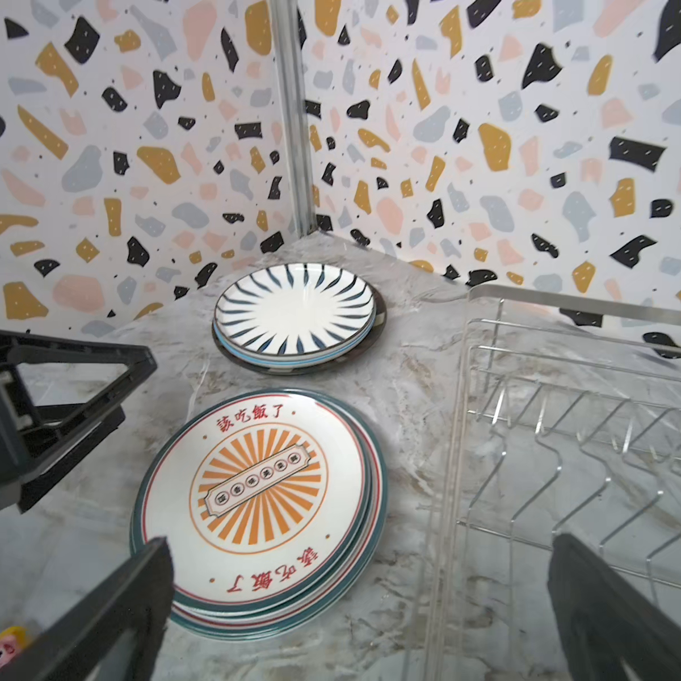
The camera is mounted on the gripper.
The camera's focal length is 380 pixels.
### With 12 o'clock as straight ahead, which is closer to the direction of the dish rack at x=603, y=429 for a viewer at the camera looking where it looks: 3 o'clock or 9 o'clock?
3 o'clock

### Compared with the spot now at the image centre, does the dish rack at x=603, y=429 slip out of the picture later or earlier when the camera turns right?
later

